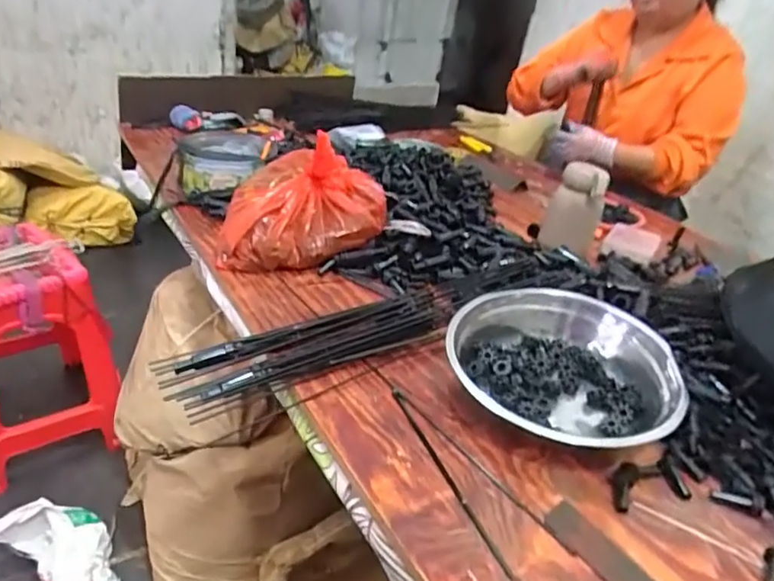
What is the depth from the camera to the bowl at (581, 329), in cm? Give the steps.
Edge pixels: (447, 327), (688, 408)
True size across the view ≈ 26.2 cm
Size in pixels = √((688 − 447)² + (408 − 327)²) = 254 px
Focal length ≈ 580 px
Depth = focal length × true size / size in pixels = 580 × 26.2 / 254 = 59.8 cm
